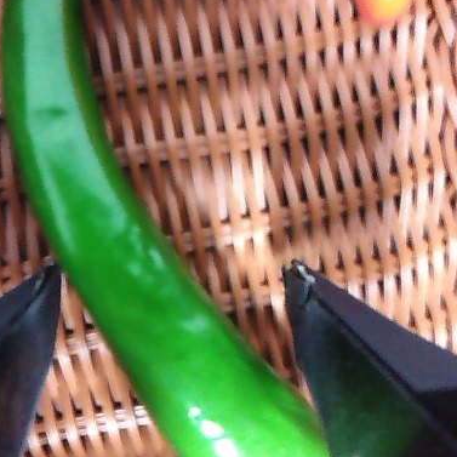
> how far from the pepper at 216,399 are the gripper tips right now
2.2 centimetres.
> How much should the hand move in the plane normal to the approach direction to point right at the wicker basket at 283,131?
Right: 2.8 centimetres, up: 2.9 centimetres.
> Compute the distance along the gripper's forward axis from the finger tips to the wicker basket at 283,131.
3.7 centimetres.
